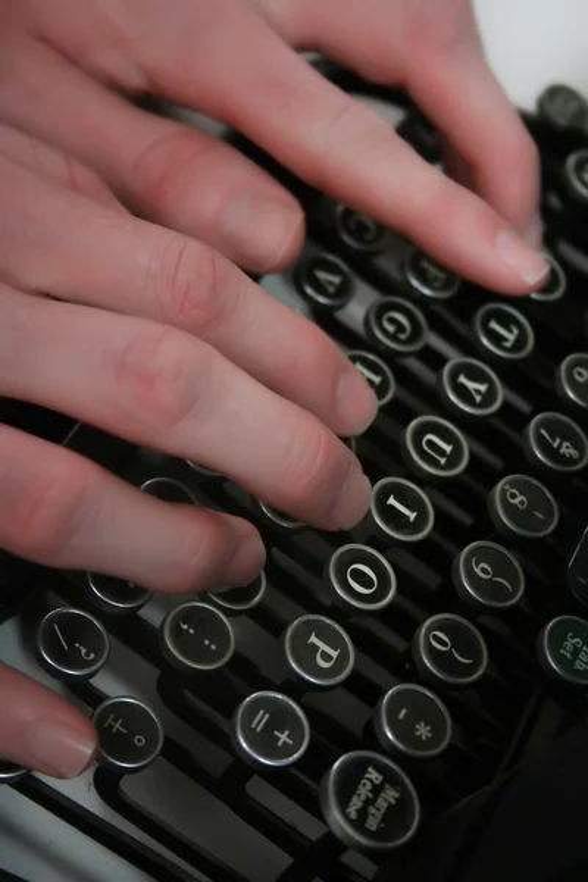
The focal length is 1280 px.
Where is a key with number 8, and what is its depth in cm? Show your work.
Position in the image: (524, 507)
Opposite edges: (493, 490), (556, 526)
Size in pixels = sqrt((556 - 493)**2 + (526 - 490)**2) = 73 px
Physical size ~ 1.5 cm
Distance = focal length * physical size / size in pixels = 1280 * 1.5 / 73 = 26.3 cm
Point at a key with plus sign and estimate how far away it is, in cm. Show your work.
Position in the image: (269, 729)
Opposite edges: (235, 712), (305, 748)
Size in pixels = sqrt((305 - 235)**2 + (748 - 712)**2) = 79 px
Physical size ~ 1.4 cm
Distance = focal length * physical size / size in pixels = 1280 * 1.4 / 79 = 22.7 cm
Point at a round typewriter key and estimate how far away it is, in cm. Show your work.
Position in the image: (369, 803)
Opposite edges: (335, 763), (404, 843)
Size in pixels = sqrt((404 - 335)**2 + (843 - 763)**2) = 106 px
Physical size ~ 1.8 cm
Distance = focal length * physical size / size in pixels = 1280 * 1.8 / 106 = 21.7 cm
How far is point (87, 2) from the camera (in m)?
0.27
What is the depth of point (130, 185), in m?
0.26
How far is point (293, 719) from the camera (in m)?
0.22
